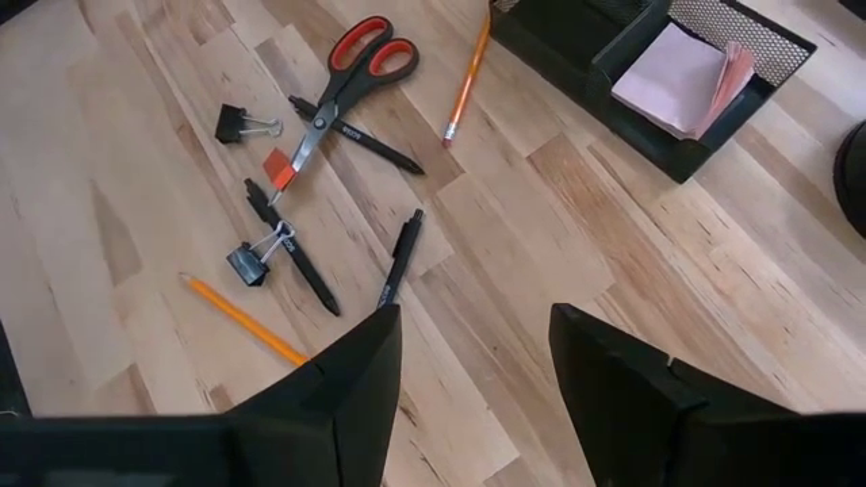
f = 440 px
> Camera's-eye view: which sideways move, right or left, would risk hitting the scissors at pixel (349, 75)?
left
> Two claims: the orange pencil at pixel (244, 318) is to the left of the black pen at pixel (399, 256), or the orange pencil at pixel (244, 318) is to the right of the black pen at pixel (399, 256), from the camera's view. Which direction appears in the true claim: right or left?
left
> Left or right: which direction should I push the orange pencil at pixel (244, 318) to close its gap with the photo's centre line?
right
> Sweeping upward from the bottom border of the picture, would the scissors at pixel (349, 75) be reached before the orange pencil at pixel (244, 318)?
no
